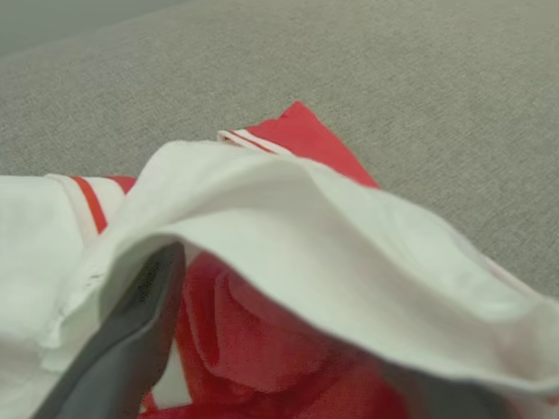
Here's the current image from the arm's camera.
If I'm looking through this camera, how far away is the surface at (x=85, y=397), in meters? Approx. 0.064 meters
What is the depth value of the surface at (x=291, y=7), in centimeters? Approx. 39.0 centimeters
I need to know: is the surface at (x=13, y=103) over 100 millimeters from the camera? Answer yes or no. Yes
